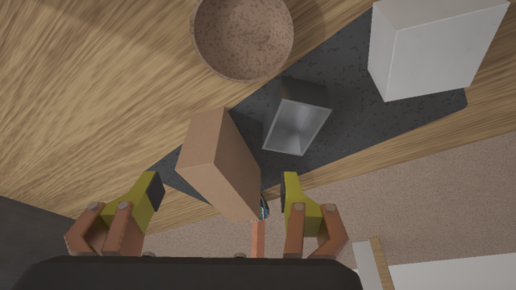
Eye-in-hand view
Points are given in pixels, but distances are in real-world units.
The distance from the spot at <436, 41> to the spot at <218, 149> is 280 mm.
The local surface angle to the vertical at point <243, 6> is 90 deg.
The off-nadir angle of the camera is 50 deg.
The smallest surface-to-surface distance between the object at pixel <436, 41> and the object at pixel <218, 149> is 228 mm.
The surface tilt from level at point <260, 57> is 38 deg.
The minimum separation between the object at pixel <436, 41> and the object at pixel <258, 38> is 94 mm.
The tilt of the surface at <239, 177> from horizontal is 90 deg.
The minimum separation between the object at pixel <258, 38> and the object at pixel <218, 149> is 77 mm.
